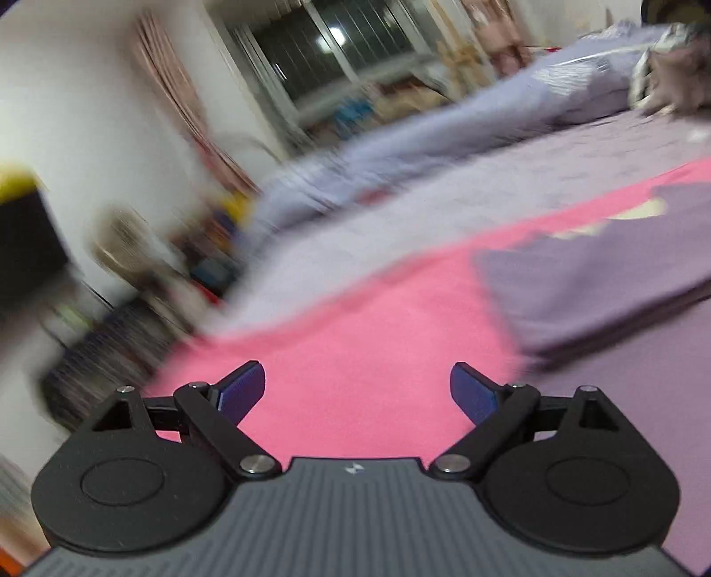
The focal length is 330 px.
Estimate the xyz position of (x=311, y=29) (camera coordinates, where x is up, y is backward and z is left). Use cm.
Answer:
(240.8, -235.6, 42.6)

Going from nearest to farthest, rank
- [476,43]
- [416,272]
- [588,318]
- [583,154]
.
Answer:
1. [588,318]
2. [416,272]
3. [583,154]
4. [476,43]

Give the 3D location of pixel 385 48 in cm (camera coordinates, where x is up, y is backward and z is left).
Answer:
(220.6, -244.0, -25.0)

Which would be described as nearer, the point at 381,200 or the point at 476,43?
the point at 381,200

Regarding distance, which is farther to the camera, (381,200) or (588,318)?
(381,200)

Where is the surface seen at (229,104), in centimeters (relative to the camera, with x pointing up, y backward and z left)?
(136.4, -204.1, 93.9)

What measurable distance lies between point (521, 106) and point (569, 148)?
0.246 m

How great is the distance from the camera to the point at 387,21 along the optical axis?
2318 millimetres

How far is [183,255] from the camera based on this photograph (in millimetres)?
1575

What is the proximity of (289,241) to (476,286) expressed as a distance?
0.676 metres

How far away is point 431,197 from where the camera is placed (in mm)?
651

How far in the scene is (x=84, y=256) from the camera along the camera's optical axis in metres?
1.225

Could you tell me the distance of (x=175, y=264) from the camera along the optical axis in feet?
5.001

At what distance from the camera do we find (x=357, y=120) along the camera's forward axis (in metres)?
2.561

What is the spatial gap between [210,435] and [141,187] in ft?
7.478

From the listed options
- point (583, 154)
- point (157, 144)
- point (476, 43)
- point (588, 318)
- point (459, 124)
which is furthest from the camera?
point (157, 144)

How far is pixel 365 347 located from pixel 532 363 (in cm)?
15.6

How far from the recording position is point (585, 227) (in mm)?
286

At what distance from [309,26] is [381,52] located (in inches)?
28.57

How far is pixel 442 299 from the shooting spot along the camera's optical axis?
0.302 meters

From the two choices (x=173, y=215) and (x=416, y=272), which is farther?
(x=173, y=215)

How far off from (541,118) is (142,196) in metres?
2.144

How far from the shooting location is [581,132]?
2.055ft
